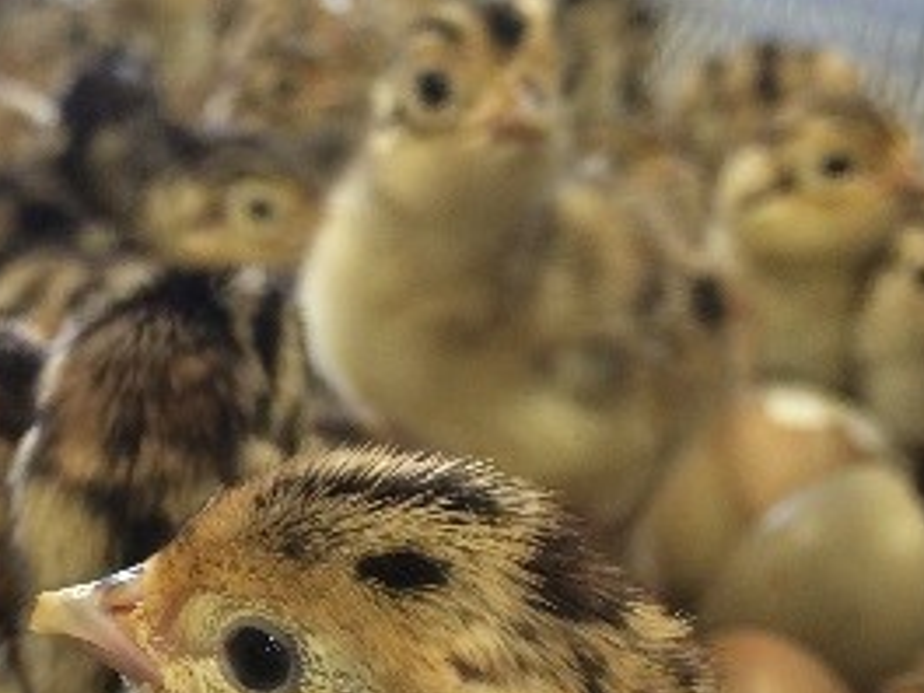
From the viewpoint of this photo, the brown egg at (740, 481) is 0.42 meters away.
